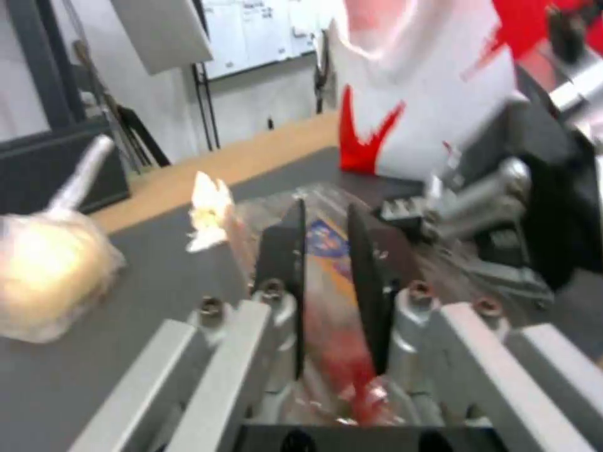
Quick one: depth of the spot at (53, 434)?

Approximately 16.2 centimeters

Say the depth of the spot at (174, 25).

Approximately 145.2 centimeters

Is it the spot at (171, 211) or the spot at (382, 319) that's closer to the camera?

The spot at (382, 319)

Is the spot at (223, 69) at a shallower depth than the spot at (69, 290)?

No

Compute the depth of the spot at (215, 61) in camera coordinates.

Approximately 259.2 centimeters

